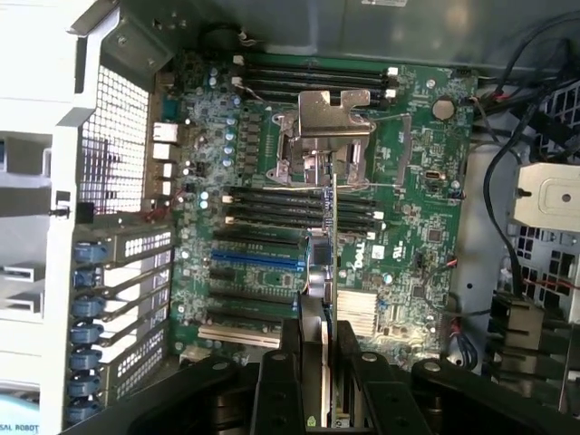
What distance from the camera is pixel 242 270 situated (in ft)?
1.215

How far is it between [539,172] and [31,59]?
51.8cm

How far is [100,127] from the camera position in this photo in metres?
0.262

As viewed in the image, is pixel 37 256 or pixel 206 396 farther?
pixel 37 256

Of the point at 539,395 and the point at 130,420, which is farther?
the point at 539,395

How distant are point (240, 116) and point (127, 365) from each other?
0.253m

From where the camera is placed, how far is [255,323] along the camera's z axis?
0.368 metres

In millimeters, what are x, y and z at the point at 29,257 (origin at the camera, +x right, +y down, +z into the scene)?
(-301, 42, 408)

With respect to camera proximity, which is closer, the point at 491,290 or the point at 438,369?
the point at 438,369

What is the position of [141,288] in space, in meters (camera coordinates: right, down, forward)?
(-0.132, 0.060, 0.318)

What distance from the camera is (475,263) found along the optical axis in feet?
1.180

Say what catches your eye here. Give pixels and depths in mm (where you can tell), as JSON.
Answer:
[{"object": "gpu", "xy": [322, 263], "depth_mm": 145}, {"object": "motherboard", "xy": [408, 180]}]

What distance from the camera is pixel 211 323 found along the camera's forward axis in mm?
369

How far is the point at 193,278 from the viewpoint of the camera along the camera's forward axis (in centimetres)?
37.7

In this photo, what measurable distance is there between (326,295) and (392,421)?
0.073 meters

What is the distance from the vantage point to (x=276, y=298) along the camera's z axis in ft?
1.195

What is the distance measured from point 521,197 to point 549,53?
13.1cm

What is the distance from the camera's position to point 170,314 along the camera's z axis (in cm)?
38.3
